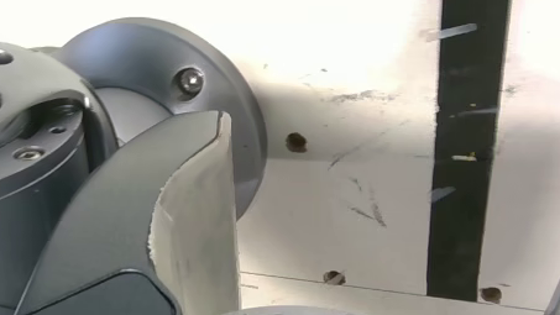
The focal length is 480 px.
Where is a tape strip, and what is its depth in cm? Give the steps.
Location: (471, 100)
Edge pixels: (437, 99), (498, 105)
Apparent size = sqrt((498 - 437)^2 + (105 - 99)^2) = 61 px
Physical size: about 2.0 cm
Depth = focal length * physical size / apparent size = 480 * 2.0 / 61 = 15.7 cm
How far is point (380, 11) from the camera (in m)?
0.165
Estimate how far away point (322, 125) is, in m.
0.192
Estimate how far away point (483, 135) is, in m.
0.173
